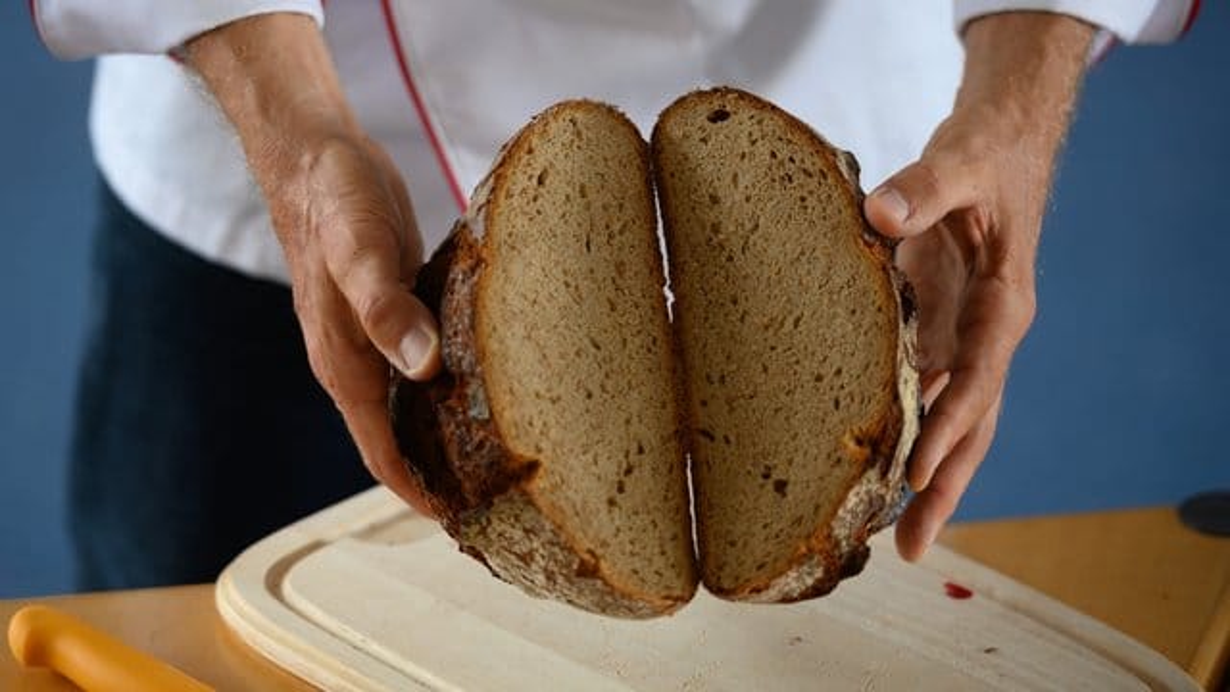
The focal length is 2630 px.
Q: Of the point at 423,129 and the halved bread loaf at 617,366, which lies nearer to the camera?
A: the halved bread loaf at 617,366
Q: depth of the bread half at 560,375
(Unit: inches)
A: 44.9 inches
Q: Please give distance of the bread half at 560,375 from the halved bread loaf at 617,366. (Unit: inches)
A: 1.3 inches
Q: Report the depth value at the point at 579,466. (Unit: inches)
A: 44.9 inches
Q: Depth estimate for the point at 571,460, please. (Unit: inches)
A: 44.8 inches
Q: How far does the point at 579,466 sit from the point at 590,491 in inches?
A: 0.5 inches
